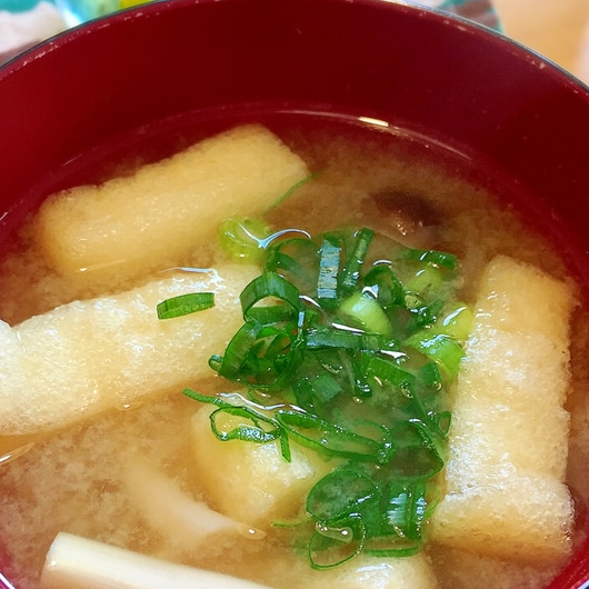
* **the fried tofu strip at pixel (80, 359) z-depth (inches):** 7
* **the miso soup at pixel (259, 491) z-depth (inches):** 6
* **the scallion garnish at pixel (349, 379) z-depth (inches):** 7
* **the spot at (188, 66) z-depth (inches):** 8
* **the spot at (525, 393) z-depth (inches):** 7
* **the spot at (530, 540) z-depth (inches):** 6
